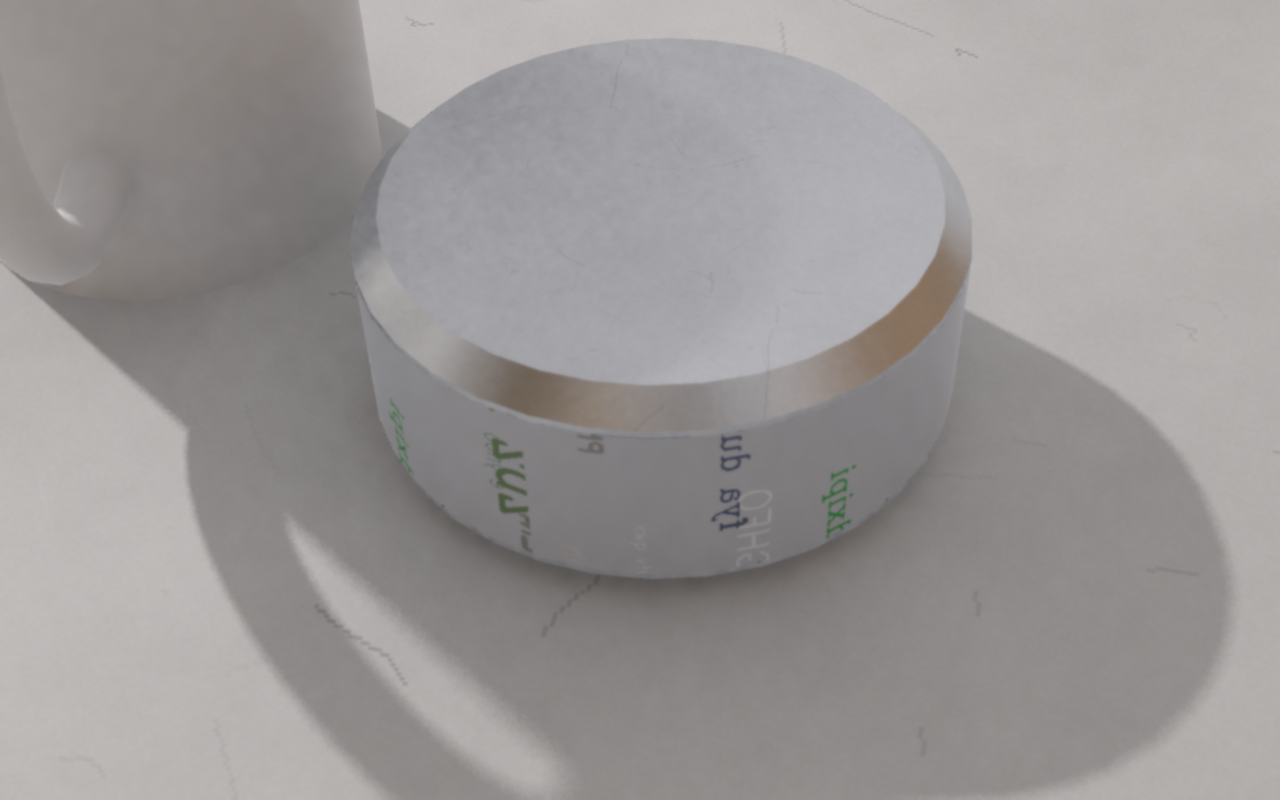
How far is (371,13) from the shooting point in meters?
0.334

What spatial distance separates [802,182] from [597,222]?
0.029 metres

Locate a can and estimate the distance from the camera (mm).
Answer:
[662,305], 216 mm

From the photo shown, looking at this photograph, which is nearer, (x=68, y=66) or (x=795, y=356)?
(x=795, y=356)

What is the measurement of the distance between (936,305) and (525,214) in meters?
0.056

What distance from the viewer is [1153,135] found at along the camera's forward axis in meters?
0.299

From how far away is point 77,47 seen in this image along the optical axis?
0.790 feet

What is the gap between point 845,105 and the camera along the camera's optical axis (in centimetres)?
24.6

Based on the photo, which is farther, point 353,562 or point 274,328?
point 274,328

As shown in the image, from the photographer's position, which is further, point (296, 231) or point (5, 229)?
point (296, 231)

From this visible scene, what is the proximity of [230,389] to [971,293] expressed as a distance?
0.379ft

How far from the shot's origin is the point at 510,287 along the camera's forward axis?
0.718 feet

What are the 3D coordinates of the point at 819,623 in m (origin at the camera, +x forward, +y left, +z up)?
(0.223, -0.023, -0.029)

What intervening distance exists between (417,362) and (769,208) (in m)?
0.052

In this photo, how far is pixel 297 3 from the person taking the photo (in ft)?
0.836

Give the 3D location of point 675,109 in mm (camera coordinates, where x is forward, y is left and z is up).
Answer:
(247, -5, 42)

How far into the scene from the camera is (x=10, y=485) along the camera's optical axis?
244 millimetres

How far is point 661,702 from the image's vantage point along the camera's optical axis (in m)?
0.214
